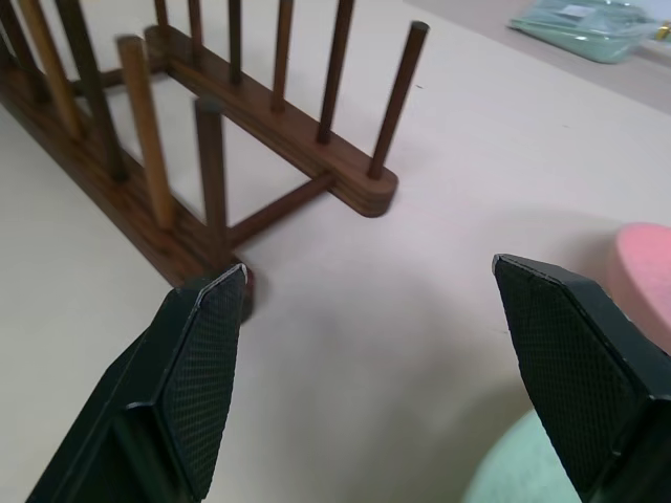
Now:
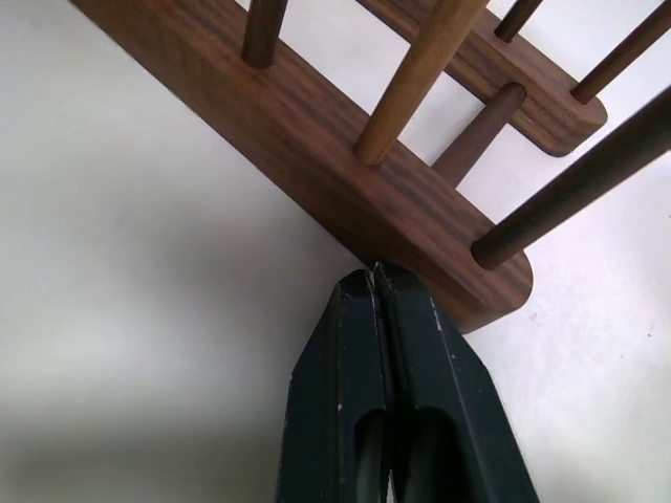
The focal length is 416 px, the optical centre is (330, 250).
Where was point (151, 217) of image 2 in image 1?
[115, 284]
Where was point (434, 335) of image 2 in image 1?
on the gripper
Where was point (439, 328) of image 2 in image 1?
on the gripper
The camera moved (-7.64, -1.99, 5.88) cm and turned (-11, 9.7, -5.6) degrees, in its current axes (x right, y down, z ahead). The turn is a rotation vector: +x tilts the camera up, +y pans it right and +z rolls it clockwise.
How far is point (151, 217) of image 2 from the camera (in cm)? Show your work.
Match in image 1: (115, 284)
Lens distortion: small
Without the rotation = (115, 284) rotated by (11, -9.7, 5.6) degrees = (15, 176)
Shift in x = 15 − 151 = -136 px
Pixels from centre = 15 − 330 = -315 px
Depth = (focal length × move right − pixels from centre × move ahead) ÷ shift = (416 × (-7.64) − (-315) × 5.88) ÷ (-136) = (-3178.24 − (-1852.2)) ÷ (-136) = -1326.04 ÷ (-136) = 9.8 cm
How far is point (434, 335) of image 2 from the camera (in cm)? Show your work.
Match in image 1: it moves with the camera, so can't triangulate
Estimated depth ≈ 6.6 cm
